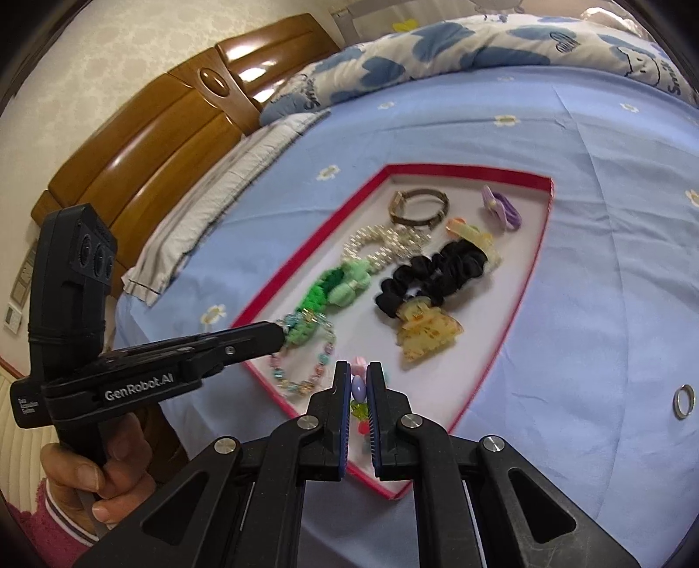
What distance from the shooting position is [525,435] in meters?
0.117

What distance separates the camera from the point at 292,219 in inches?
14.98

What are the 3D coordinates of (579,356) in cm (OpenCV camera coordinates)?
(14.2, 3.6, 12.4)

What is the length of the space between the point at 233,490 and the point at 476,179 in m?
0.314

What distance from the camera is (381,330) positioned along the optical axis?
0.203 m

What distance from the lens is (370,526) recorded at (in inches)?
4.62

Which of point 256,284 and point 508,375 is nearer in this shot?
point 508,375

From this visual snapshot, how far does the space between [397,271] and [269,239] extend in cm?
24.0

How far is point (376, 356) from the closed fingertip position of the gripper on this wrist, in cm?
6.3

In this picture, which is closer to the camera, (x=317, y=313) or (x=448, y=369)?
(x=448, y=369)

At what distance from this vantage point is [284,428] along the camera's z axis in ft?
0.248

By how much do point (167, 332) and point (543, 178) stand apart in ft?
1.753

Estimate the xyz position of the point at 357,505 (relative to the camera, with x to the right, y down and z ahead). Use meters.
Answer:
(0.001, 0.125, 0.129)

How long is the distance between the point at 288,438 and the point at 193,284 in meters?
0.442

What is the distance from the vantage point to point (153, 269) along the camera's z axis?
0.501m

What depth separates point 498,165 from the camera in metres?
0.259

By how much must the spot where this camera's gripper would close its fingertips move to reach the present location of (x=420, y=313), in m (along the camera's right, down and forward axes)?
(0.040, -0.028, 0.038)

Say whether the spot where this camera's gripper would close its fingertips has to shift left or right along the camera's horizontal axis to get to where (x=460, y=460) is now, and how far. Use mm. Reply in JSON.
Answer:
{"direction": "right", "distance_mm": 30}

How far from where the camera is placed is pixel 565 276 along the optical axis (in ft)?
0.520

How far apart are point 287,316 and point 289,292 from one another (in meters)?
0.056

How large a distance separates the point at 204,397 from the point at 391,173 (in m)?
0.346

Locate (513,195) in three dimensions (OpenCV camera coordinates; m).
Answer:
(0.158, -0.105, 0.222)

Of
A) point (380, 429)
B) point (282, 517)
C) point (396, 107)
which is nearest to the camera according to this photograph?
point (282, 517)

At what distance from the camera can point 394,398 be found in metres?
0.096

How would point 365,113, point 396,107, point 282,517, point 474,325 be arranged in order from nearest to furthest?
point 282,517 < point 474,325 < point 396,107 < point 365,113

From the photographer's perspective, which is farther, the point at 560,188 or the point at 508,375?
the point at 560,188

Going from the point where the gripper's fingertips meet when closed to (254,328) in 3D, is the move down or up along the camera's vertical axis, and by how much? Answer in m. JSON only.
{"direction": "up", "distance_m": 0.019}
